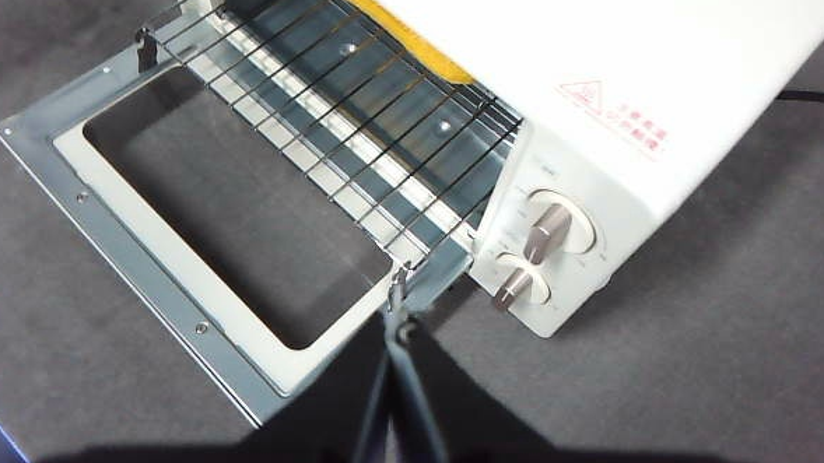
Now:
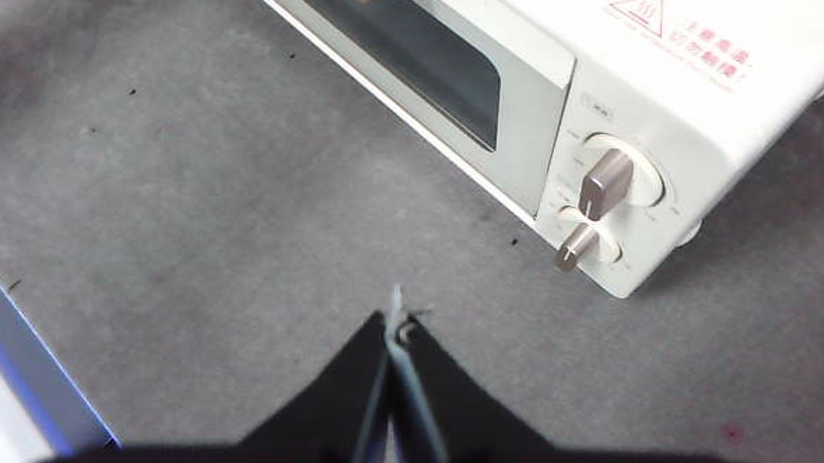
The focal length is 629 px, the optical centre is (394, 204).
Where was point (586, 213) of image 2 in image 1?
[530, 257]
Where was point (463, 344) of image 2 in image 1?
hidden
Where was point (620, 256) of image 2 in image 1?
[548, 299]
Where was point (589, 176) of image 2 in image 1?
[536, 225]
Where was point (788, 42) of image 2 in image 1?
[696, 124]
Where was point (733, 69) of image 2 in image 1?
[655, 143]
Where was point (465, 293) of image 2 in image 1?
hidden
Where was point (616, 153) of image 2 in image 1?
[558, 207]
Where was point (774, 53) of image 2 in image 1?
[686, 133]
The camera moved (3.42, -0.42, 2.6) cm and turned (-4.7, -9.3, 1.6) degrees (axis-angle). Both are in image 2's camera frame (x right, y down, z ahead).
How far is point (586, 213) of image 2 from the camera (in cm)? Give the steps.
In image 1: (530, 257)
Lens distortion: small
Without the rotation = (530, 257) rotated by (4.7, 9.3, -1.6) degrees = (642, 201)
Disparity in x = 642 − 586 = 56 px
Pixels from centre = 642 − 394 = 248 px
Depth = (focal length × move right − pixels from centre × move ahead) / disparity = (629 × 3.42 − 248 × 2.6) / 56 = (2151.18 − 644.8) / 56 = 1506.38 / 56 = 26.9 cm
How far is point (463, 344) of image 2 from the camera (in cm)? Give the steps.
In image 1: hidden, so can't triangulate
Estimated depth ≈ 38.2 cm
